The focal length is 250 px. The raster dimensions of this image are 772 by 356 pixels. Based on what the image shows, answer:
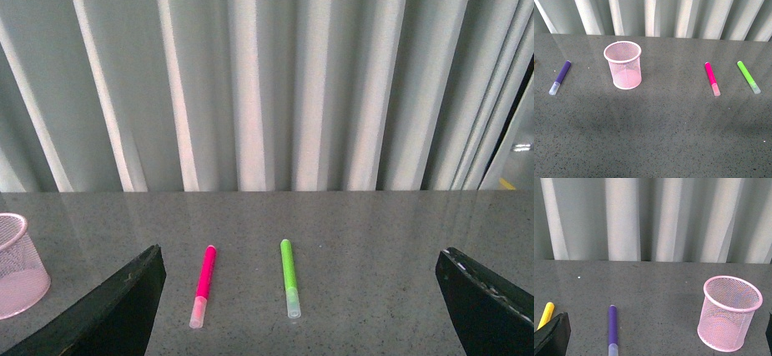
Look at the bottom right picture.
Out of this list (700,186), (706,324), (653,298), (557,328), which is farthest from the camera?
(700,186)

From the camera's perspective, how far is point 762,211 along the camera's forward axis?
62.6 centimetres

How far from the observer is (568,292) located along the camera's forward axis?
0.524 m

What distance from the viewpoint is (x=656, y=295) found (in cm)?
53.1

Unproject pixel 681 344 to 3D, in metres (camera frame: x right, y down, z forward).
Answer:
(0.048, 0.132, 0.412)

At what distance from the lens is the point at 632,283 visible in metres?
0.570

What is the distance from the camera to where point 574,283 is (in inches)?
21.81

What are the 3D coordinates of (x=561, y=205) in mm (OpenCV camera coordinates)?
(-213, -144, 560)

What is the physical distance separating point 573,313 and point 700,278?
1.022 ft

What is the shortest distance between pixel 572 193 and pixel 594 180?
0.059 m

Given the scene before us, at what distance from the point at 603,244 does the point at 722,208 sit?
12.70 inches

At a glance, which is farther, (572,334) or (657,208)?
(657,208)

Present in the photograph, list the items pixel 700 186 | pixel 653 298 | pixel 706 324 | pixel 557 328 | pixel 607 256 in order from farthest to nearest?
pixel 607 256 → pixel 700 186 → pixel 653 298 → pixel 706 324 → pixel 557 328

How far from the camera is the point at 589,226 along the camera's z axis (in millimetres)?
628

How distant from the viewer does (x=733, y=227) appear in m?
0.638

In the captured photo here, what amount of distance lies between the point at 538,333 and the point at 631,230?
53.7 centimetres

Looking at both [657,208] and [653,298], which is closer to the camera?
[653,298]

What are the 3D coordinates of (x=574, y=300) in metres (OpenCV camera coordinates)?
(-0.163, 0.070, 0.497)

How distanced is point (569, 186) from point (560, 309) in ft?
0.921

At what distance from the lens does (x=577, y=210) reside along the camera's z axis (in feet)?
1.931

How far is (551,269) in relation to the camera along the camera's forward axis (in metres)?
0.603

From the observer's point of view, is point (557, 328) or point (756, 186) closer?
point (557, 328)

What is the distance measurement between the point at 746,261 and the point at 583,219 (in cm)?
46.2
